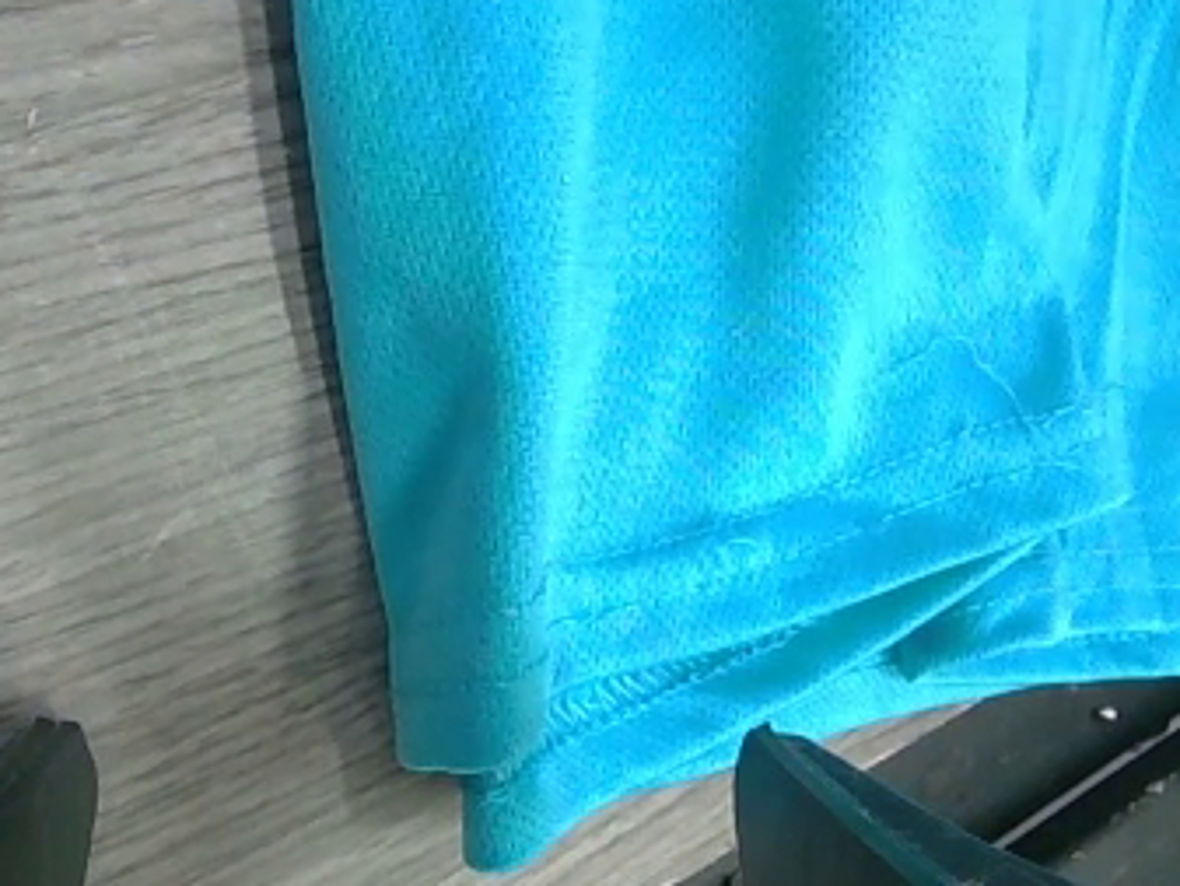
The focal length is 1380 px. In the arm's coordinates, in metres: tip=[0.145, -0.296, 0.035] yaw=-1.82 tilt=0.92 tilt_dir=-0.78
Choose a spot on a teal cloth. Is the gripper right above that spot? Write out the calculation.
Teal cloth: pixel (803, 120)
Spot straight below the gripper: (297, 727)
Gap right in the image ≈ 0.066 m
Gap up in the image ≈ 0.077 m
Image right, in the arm's axes = (cos(yaw), sin(yaw)) = (cos(-1.82), sin(-1.82)) = (-0.247, -0.969)
Image up, in the arm's axes = (-sin(yaw), cos(yaw)) = (0.969, -0.247)
Move = gap right × image right + gap up × image up = 0.066 × (-0.247, -0.969) + 0.077 × (0.969, -0.247) = (0.058, -0.083) m
New position = tip + move = (0.145, -0.296) + (0.058, -0.083) = (0.203, -0.379) m
Distance to move = √(0.058² + (-0.083)²) = 0.101 m
Lined up (within 0.02 m)? 0.101 ≥ 0.02, so no
